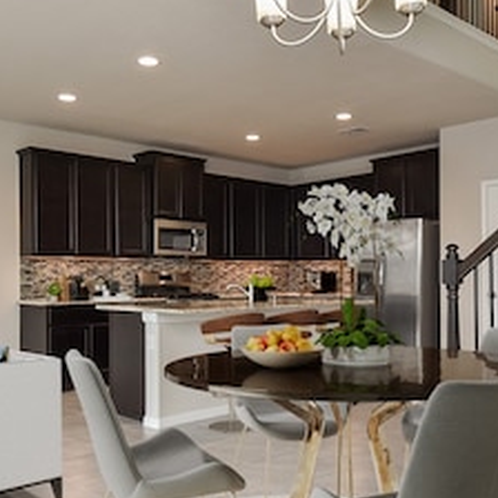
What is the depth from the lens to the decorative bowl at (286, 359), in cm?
221.5
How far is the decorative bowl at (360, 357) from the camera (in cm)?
228.5
